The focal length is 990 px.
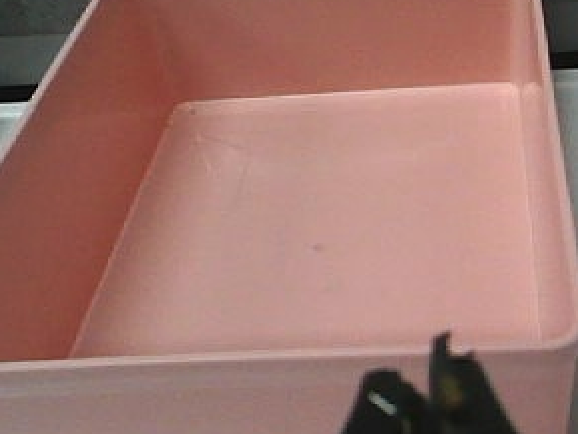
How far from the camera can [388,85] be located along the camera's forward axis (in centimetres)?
60.9

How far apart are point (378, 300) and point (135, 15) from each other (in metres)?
0.233

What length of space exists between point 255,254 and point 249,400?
178mm

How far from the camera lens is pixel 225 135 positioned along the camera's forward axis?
0.601 metres

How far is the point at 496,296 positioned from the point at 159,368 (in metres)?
0.190

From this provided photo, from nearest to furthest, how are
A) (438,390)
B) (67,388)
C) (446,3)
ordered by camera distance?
(438,390)
(67,388)
(446,3)

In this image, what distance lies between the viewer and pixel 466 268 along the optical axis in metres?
0.479

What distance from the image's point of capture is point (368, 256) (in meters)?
0.498

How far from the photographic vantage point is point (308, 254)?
1.659 ft

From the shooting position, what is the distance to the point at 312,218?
1.730 ft

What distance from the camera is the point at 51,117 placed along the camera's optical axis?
480 millimetres

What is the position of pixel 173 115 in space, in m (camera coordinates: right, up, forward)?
(-0.071, 0.063, 0.627)

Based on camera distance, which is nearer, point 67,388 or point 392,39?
point 67,388

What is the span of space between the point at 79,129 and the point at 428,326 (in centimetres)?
19.9

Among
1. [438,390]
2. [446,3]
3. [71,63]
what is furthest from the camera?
[446,3]

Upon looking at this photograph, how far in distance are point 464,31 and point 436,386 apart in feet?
1.617

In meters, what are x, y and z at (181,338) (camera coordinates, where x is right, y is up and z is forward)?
(-0.049, -0.057, 0.476)

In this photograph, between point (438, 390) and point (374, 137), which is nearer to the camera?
point (438, 390)

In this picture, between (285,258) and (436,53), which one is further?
(436,53)

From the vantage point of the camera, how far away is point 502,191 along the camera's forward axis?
519mm

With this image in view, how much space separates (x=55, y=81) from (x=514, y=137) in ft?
0.816

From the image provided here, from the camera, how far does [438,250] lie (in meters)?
0.492

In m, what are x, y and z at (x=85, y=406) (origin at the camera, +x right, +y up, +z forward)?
(-0.068, -0.064, 0.352)
